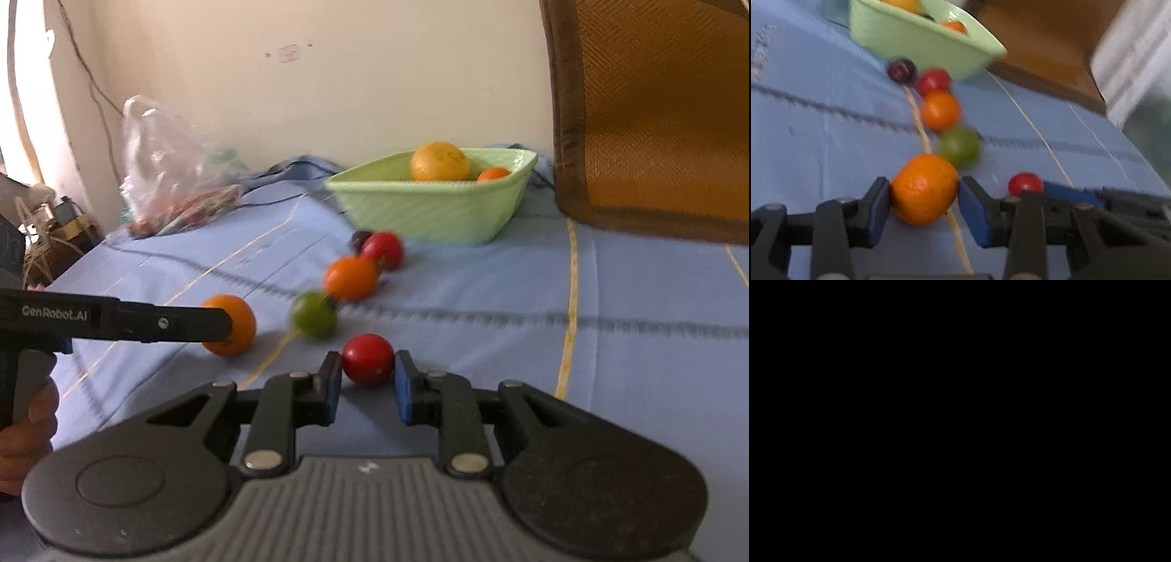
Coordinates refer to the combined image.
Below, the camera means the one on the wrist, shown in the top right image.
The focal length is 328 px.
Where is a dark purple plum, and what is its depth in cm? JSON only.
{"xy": [901, 69], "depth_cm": 27.6}
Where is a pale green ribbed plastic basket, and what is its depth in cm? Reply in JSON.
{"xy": [903, 36], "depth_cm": 29.3}
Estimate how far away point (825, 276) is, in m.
0.060
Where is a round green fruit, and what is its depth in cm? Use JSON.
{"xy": [958, 146], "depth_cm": 21.3}
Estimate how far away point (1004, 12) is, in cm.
52.5
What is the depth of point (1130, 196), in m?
0.213
